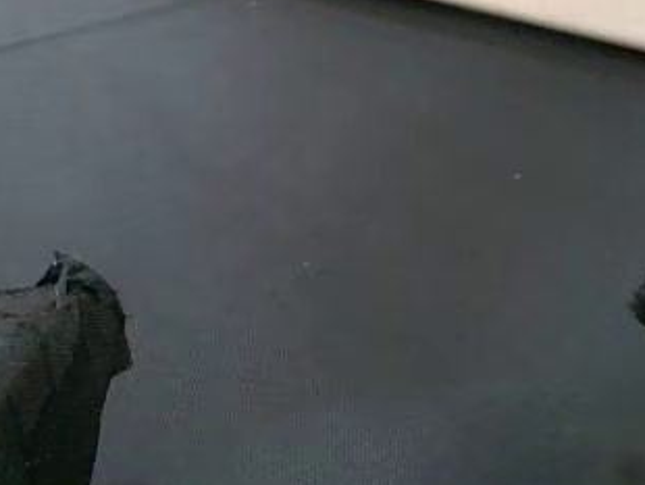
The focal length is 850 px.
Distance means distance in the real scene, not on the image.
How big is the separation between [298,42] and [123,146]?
0.235ft

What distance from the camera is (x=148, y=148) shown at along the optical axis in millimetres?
223

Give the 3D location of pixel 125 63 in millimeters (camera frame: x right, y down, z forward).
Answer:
(-61, -55, 262)

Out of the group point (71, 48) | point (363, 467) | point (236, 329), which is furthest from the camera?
point (71, 48)

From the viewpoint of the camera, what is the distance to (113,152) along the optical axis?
0.223m

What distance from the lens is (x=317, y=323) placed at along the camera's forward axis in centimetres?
16.8

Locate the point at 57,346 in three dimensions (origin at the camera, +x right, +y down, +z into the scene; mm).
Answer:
(-26, 10, 84)

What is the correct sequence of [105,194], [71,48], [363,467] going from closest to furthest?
1. [363,467]
2. [105,194]
3. [71,48]

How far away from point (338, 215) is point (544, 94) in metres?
0.075

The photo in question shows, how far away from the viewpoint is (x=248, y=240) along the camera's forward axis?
191mm

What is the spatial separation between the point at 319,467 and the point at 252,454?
11mm

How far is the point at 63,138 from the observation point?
0.230m

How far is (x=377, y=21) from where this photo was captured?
274mm

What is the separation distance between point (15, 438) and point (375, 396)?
3.41 inches

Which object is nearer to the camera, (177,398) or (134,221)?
(177,398)

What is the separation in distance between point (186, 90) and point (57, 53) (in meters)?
0.053

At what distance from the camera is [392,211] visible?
0.195 meters

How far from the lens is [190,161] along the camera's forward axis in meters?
0.217

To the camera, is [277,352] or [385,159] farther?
[385,159]

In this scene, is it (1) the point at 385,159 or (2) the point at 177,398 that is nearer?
(2) the point at 177,398

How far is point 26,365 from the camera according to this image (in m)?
0.078

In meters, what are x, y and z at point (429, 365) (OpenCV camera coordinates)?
(0.020, 0.022, 0.157)

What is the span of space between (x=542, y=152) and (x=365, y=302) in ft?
0.223
